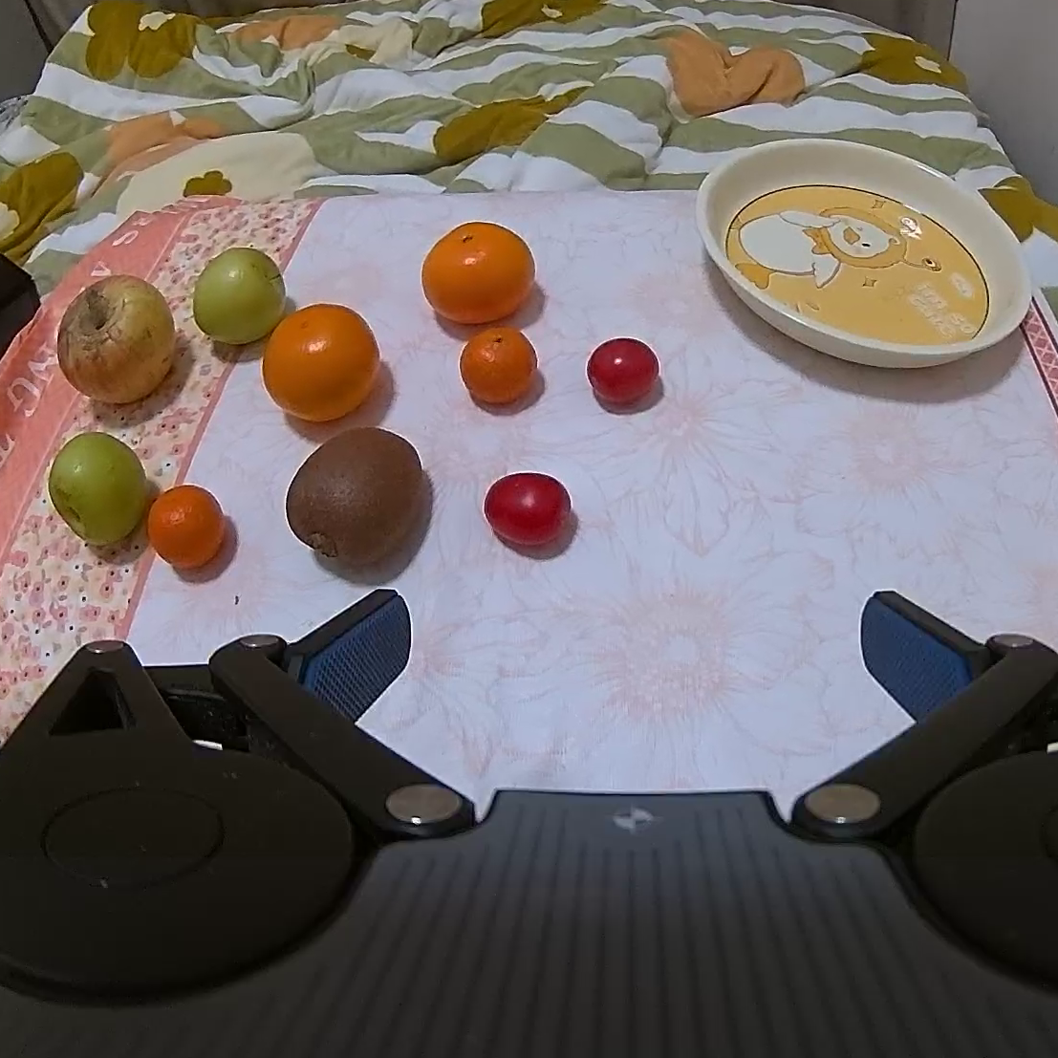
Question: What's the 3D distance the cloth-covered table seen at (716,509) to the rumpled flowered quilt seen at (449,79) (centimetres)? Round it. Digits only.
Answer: 89

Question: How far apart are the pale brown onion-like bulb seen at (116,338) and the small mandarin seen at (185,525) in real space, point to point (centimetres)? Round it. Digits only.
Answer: 12

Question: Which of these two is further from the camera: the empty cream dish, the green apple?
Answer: empty cream dish

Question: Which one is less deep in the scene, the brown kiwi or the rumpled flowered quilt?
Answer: brown kiwi

